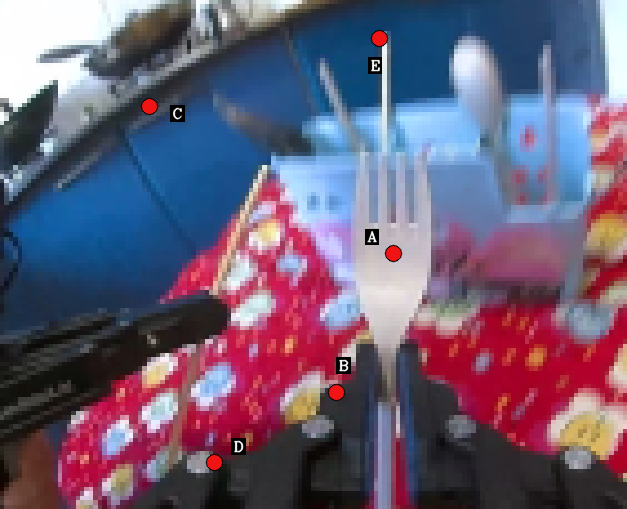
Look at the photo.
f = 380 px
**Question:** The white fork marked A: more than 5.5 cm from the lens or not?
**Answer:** Yes.

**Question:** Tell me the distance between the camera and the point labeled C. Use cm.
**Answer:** 65.0 cm.

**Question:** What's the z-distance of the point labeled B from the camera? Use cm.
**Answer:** 9.4 cm.

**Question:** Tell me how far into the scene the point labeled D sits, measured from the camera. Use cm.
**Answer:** 6.8 cm.

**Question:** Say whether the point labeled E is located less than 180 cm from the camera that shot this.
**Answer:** Yes.

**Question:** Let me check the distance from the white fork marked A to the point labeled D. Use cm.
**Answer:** 8.5 cm.

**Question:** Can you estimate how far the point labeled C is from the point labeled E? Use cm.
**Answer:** 50.9 cm.

